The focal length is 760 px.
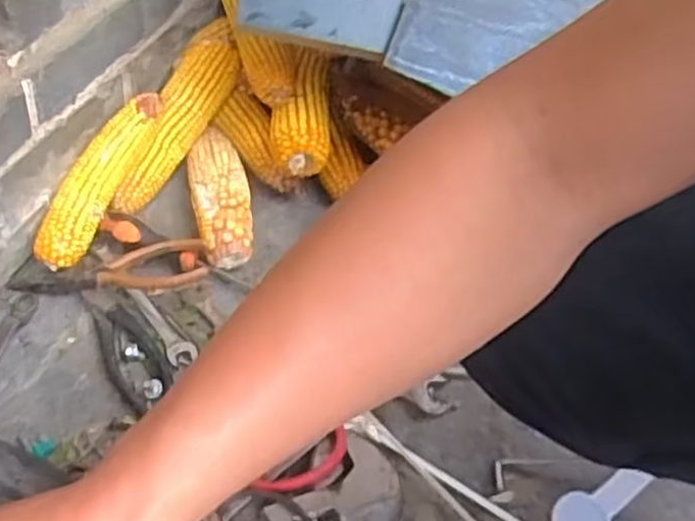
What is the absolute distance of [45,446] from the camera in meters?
0.573

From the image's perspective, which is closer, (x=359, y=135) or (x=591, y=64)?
(x=591, y=64)

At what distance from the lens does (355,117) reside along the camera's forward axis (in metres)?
0.731

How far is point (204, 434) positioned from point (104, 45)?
0.463 meters

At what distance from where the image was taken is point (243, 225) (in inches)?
27.31

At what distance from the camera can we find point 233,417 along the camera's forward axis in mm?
316

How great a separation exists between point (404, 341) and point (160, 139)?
45.1cm

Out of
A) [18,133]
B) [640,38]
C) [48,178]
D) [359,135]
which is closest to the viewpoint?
[640,38]

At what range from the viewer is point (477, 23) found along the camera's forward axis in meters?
0.669

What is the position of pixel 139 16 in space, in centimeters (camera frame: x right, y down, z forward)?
(-19.9, -23.4, 69.0)

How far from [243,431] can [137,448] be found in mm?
46

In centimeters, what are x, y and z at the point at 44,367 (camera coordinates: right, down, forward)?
(-25.4, 9.0, 61.2)

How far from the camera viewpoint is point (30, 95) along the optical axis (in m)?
0.575

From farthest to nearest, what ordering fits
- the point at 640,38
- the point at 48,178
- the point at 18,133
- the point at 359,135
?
the point at 359,135 > the point at 48,178 > the point at 18,133 > the point at 640,38

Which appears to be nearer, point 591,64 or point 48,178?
point 591,64

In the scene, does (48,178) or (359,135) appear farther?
(359,135)

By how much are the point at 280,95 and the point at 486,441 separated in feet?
1.120

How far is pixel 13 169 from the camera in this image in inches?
23.45

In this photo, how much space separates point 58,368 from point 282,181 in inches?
11.00

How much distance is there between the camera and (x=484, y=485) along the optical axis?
0.613 metres

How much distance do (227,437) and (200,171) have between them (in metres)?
0.444

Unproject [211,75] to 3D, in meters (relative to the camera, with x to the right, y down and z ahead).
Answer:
(-0.135, -0.182, 0.727)

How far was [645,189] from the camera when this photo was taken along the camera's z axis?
1.052ft
